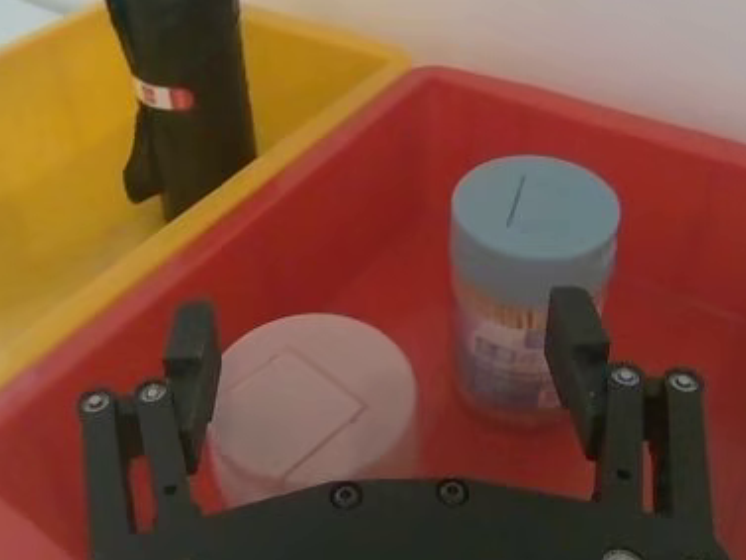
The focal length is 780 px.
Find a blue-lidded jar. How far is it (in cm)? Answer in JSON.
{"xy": [535, 218], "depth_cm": 22.4}
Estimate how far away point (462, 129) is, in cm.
32.8
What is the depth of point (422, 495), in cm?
11.5
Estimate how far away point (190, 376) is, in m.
0.16
